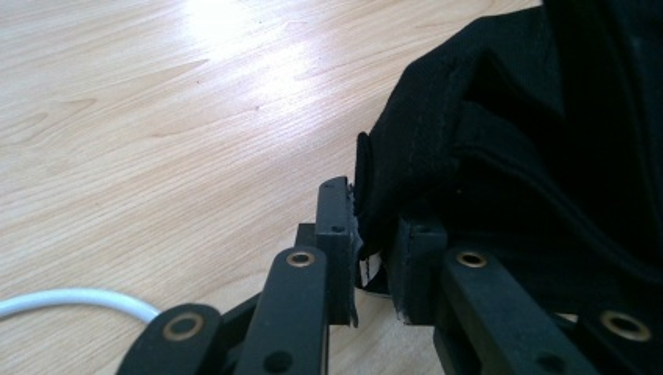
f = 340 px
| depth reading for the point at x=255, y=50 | 23.6 centimeters |
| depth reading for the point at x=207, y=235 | 14.7 centimeters |
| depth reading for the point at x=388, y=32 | 25.7 centimeters |
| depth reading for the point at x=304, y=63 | 22.8 centimeters |
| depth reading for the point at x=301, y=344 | 5.0 centimeters |
